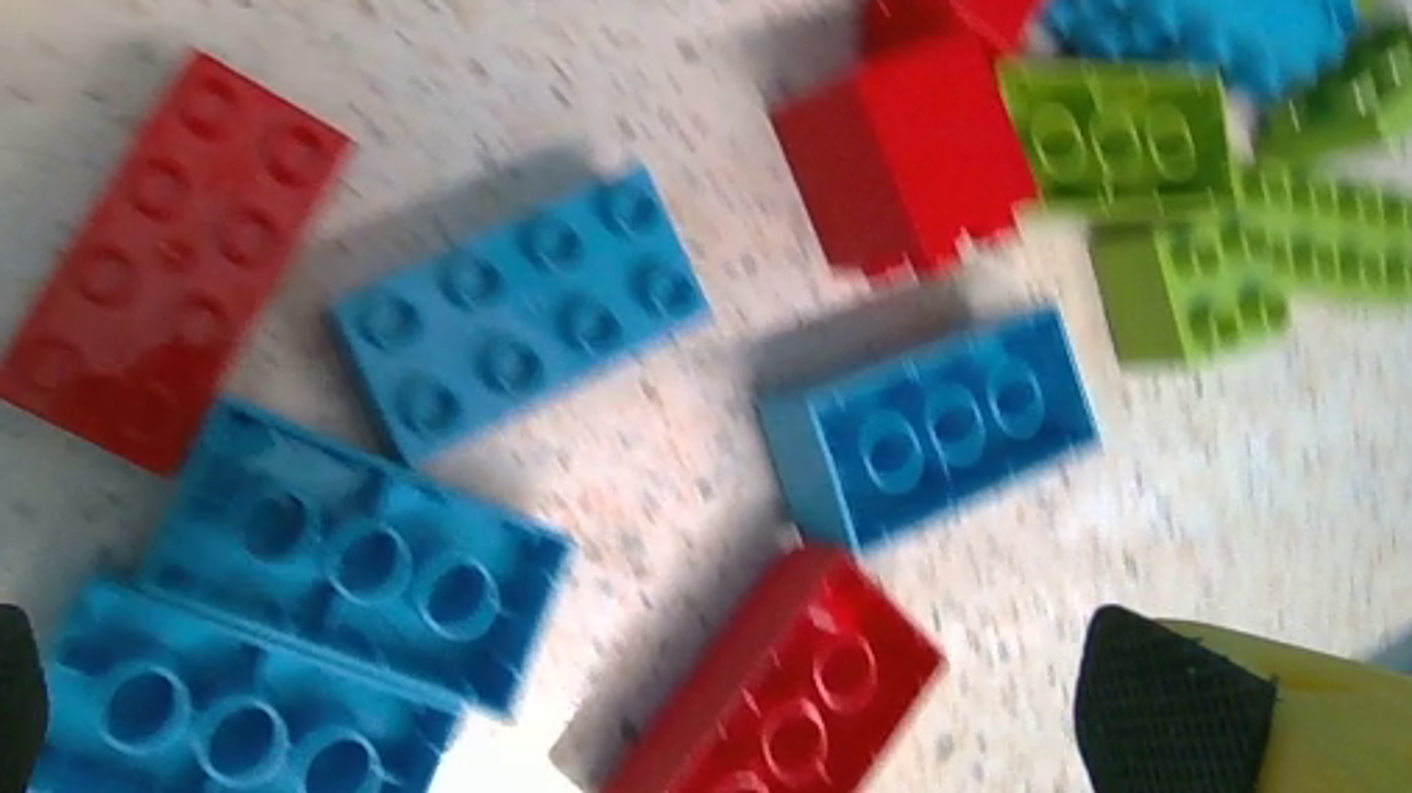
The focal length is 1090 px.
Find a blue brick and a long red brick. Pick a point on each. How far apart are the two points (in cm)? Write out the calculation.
Blue brick: pixel (519, 304), depth ≈ 19.0 cm
Long red brick: pixel (171, 262), depth ≈ 17.3 cm
Difference in the image plane ≈ 5.6 cm
Depth difference = 19.0 - 17.3 = 1.7 cm
Total distance = sqrt(difference in the image plane^2 + depth difference^2) = sqrt(5.6^2 + 1.7^2) = 5.9 cm
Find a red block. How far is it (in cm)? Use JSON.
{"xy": [909, 151], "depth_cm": 20.6}
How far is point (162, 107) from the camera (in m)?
0.176
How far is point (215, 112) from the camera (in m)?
0.178
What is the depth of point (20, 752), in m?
0.091
